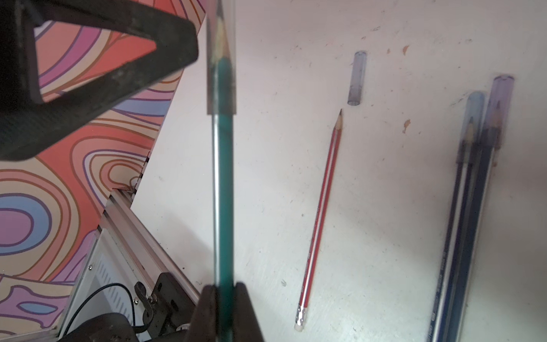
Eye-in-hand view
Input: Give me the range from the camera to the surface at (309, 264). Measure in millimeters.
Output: 244 millimetres
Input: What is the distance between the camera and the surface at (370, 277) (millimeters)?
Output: 224 millimetres
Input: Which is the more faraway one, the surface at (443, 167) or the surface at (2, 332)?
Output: the surface at (2, 332)
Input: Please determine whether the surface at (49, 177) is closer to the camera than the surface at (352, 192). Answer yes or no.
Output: no
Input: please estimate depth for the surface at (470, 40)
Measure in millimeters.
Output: 220 millimetres
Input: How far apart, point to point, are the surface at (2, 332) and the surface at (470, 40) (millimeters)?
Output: 728 millimetres
